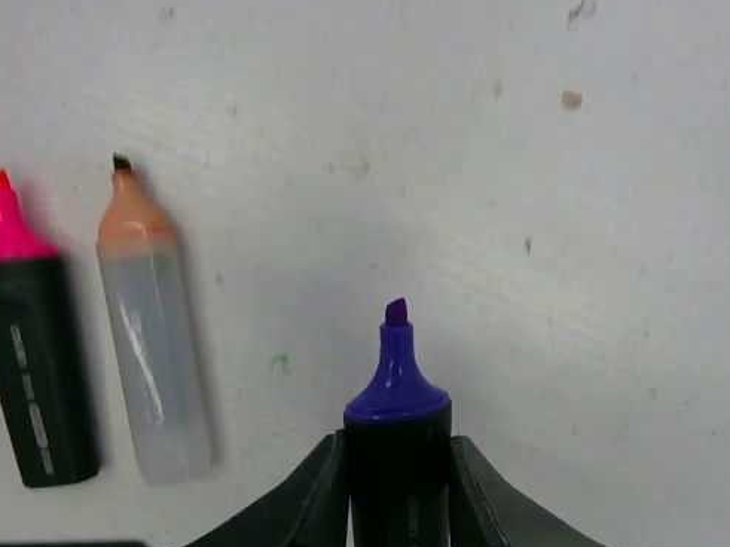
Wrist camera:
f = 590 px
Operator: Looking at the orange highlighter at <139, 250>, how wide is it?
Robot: 2.3 cm.
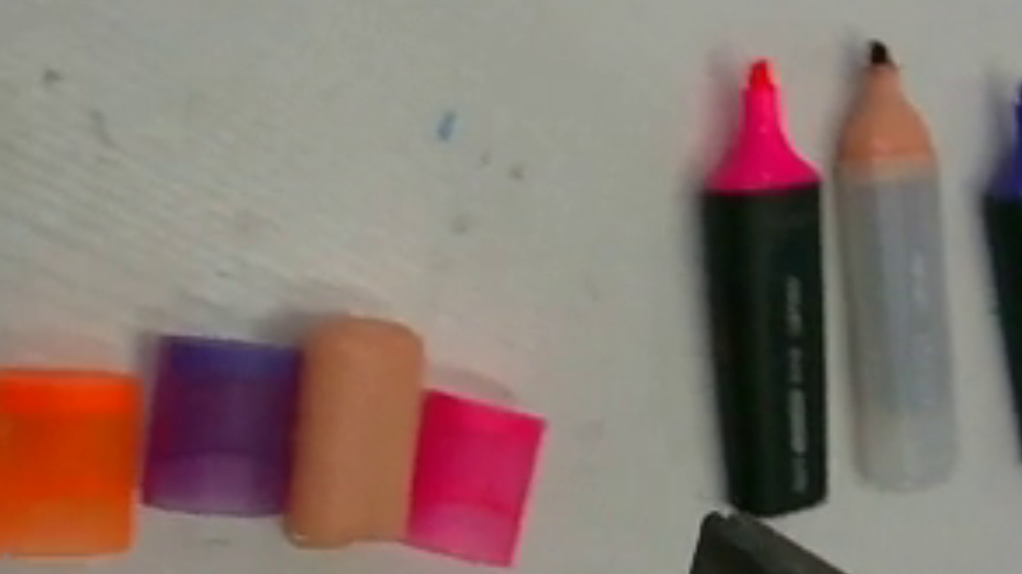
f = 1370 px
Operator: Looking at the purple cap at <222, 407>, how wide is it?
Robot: 2.5 cm.
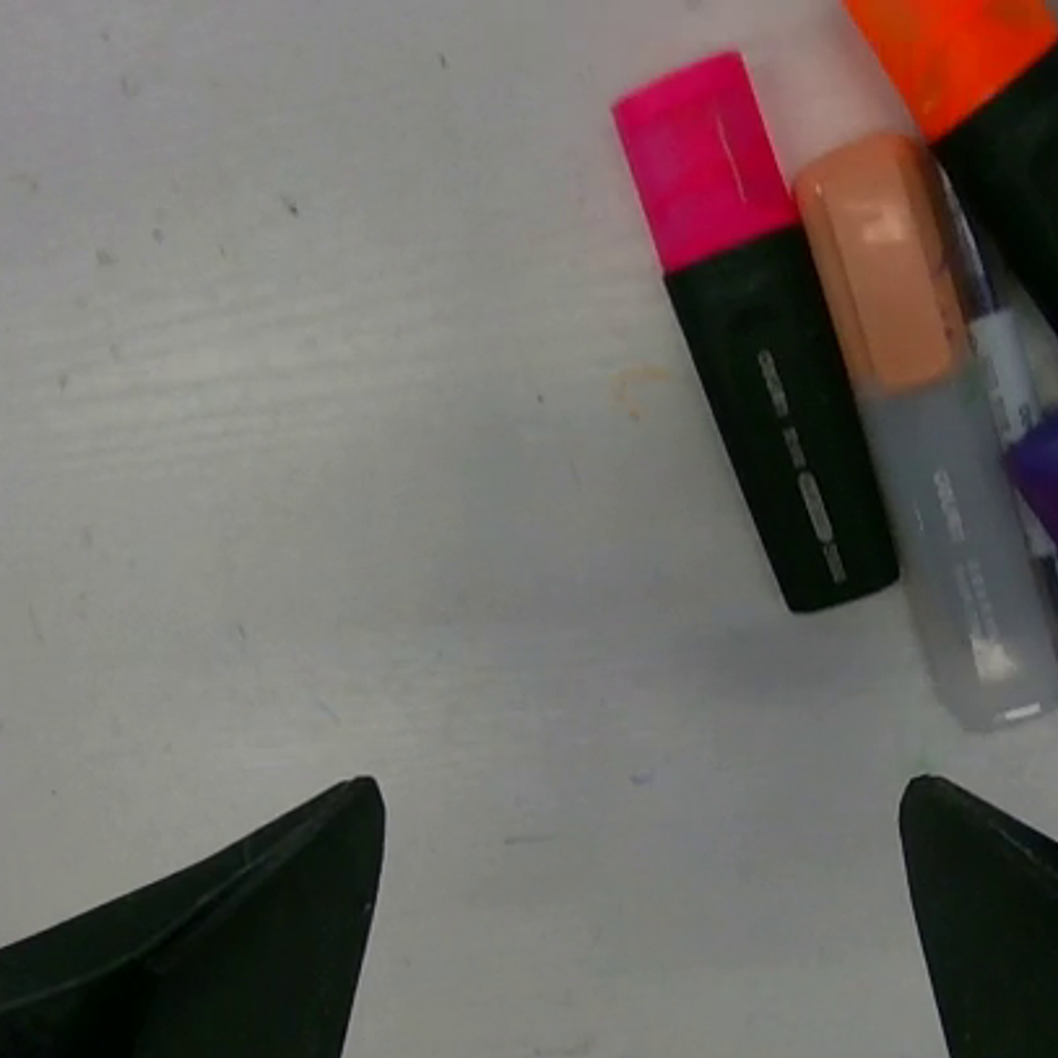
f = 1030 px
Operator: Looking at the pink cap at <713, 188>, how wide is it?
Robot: 2.5 cm.
